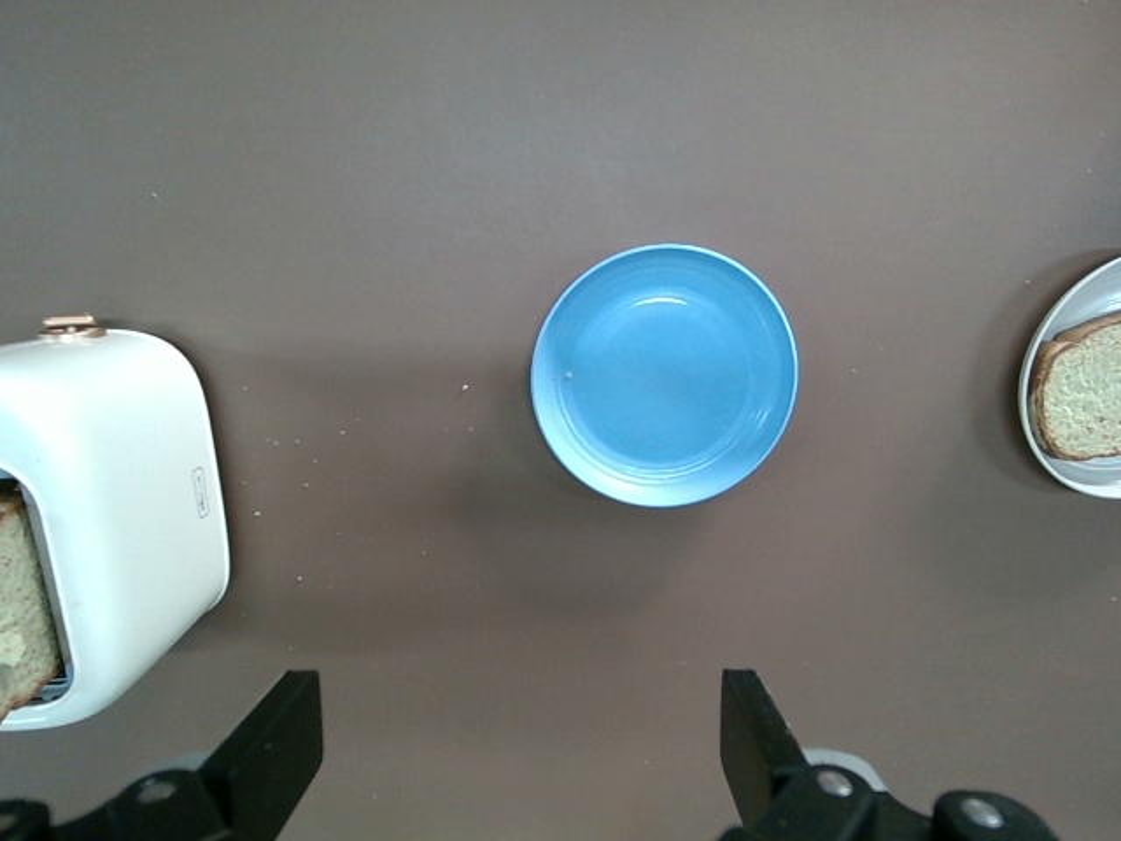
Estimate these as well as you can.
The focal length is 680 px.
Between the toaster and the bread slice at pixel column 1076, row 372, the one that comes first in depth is the toaster.
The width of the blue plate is 19.6 cm.
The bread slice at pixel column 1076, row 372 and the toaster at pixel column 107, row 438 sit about 66.9 cm from each other.
